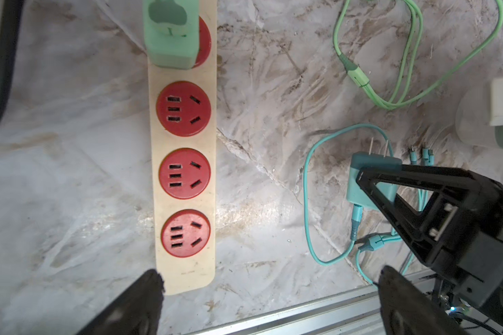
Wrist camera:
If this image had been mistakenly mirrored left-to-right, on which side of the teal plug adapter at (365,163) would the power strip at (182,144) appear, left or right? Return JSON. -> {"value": "right"}
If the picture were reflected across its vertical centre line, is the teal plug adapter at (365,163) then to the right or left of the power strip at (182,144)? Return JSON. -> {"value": "left"}
